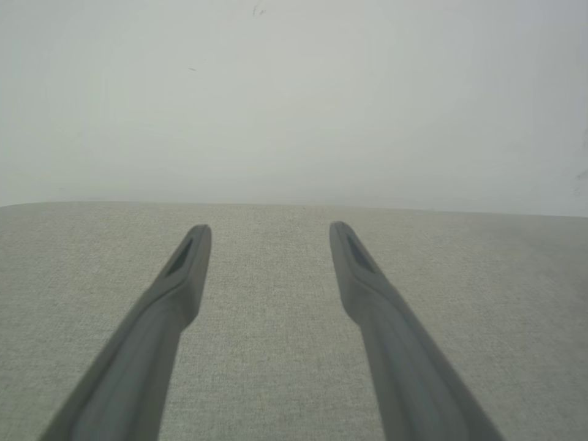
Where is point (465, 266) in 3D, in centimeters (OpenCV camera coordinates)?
(18.8, 5.0, 33.3)

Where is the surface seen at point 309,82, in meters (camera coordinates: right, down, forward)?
(0.027, -0.241, 0.518)

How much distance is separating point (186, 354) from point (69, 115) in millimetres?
517

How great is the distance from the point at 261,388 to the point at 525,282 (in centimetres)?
29.2

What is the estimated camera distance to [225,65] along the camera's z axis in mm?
489

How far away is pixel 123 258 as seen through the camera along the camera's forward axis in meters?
0.30

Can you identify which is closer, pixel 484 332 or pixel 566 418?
pixel 566 418

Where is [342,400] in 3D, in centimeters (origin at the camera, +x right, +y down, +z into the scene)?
(3.1, 11.7, 19.8)

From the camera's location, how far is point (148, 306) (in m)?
0.07

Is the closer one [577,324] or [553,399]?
[553,399]

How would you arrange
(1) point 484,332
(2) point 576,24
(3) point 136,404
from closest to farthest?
(3) point 136,404
(1) point 484,332
(2) point 576,24

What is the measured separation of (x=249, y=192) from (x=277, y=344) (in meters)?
0.42

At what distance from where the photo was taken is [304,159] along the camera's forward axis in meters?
0.59

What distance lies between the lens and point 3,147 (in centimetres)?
52.0

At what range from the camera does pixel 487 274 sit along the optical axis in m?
0.32

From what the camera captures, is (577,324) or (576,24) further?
(576,24)

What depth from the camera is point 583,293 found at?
1.016 ft

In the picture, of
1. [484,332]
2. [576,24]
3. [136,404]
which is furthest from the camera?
[576,24]

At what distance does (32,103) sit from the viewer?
486mm

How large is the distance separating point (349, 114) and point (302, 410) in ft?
1.61

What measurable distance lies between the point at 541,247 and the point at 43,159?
822 millimetres

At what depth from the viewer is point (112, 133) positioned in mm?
527

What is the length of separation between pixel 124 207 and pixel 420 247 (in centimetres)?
38.9
